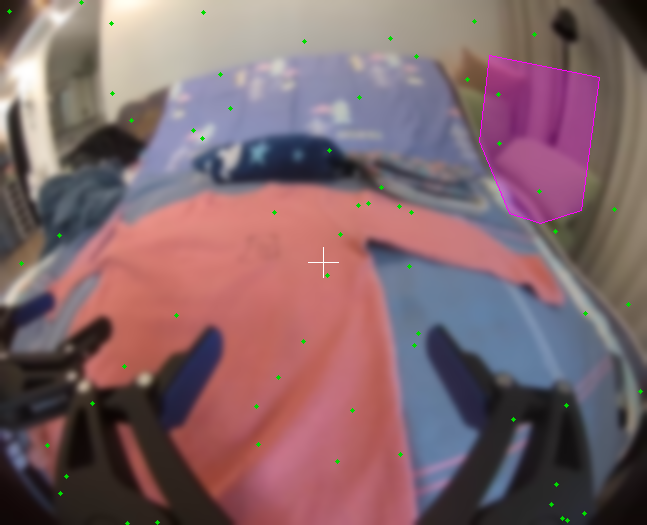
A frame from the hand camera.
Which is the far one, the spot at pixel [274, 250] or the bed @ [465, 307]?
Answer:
The spot at pixel [274, 250].
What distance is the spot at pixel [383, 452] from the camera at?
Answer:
11.8 cm.
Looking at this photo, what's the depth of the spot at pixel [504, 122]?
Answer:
91.8 cm.
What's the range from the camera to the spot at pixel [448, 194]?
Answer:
39.1 cm.
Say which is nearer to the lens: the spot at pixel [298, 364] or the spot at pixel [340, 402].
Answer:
The spot at pixel [340, 402].
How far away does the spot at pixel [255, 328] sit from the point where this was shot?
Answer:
20.3 cm.
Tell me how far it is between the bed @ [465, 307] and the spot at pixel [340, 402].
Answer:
15.8 cm.
